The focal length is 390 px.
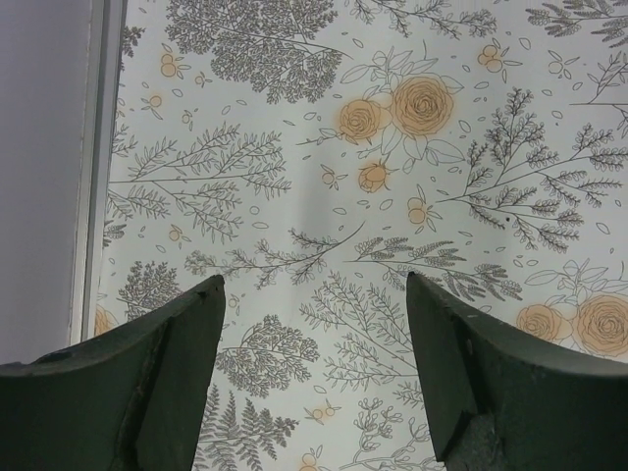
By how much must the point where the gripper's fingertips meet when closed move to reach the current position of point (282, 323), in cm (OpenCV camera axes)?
(-2.4, 4.0, 11.7)

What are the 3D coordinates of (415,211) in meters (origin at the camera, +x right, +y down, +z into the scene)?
(0.063, -0.017, 0.252)

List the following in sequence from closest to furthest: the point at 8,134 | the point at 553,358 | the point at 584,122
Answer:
the point at 553,358, the point at 584,122, the point at 8,134

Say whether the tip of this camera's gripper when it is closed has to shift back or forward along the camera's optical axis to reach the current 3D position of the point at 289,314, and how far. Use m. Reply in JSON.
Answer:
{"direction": "forward", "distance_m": 0.116}

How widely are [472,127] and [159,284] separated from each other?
241 millimetres

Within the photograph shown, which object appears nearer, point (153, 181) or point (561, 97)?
point (561, 97)

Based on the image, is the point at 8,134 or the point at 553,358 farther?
the point at 8,134

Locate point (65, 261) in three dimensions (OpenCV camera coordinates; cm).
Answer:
(-20.3, 2.0, 30.4)

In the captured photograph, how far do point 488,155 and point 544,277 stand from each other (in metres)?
0.085

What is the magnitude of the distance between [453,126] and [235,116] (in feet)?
0.481

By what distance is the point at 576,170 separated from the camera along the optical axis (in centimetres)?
23.9

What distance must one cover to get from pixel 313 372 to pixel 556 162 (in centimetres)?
20.9

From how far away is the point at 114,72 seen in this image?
0.283m

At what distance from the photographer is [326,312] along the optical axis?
10.31 inches

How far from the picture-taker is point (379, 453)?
259 millimetres

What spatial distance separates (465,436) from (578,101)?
23.4 cm

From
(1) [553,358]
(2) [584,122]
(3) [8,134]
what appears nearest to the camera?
(1) [553,358]

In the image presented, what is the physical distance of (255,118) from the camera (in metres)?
0.265

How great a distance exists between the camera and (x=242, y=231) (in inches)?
10.56

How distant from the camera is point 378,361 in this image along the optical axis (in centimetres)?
25.8

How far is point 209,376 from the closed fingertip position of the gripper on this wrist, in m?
0.049

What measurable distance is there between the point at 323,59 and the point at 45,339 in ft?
0.982

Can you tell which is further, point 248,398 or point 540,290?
point 248,398

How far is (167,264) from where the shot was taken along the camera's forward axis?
27.6 cm

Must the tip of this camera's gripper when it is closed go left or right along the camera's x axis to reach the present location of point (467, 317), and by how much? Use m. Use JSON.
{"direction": "right", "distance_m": 0.041}

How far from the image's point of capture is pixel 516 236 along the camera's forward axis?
244 millimetres

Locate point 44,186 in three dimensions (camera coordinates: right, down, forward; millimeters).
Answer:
(-213, -38, 294)
